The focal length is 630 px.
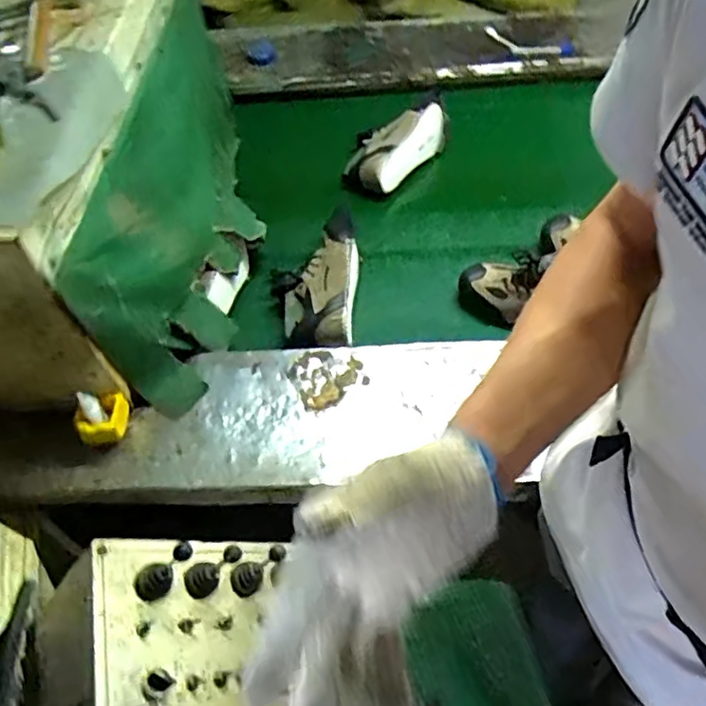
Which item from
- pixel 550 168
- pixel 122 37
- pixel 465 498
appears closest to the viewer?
pixel 465 498

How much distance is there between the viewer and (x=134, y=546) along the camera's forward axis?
27.91 inches

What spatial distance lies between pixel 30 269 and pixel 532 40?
1.227 metres

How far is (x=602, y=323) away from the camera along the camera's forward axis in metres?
0.417

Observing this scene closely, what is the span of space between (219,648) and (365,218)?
0.763m

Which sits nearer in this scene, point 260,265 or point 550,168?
point 260,265

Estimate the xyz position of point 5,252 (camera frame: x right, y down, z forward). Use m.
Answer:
(-0.365, -0.105, 0.658)

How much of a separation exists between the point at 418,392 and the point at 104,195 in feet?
1.658

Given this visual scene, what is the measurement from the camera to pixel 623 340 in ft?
1.377

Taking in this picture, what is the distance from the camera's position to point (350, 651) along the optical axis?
1.036 feet

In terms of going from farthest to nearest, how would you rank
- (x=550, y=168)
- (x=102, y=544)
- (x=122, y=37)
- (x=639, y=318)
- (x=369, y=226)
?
(x=550, y=168)
(x=369, y=226)
(x=122, y=37)
(x=102, y=544)
(x=639, y=318)

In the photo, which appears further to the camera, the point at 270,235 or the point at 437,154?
the point at 437,154

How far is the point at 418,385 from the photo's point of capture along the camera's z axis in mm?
911

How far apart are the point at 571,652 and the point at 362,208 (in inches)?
31.20

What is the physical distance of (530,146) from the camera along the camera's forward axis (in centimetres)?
135.7

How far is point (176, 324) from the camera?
0.941 metres

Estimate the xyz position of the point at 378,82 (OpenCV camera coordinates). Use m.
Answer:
(0.056, -0.606, 1.403)

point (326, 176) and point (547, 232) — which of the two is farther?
point (326, 176)

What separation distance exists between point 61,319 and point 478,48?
1194mm

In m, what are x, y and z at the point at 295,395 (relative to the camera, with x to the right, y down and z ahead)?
(-0.085, 0.062, 0.926)

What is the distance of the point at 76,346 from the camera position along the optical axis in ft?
2.572

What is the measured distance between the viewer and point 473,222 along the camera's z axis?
1.199 m

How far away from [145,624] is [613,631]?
0.469 metres
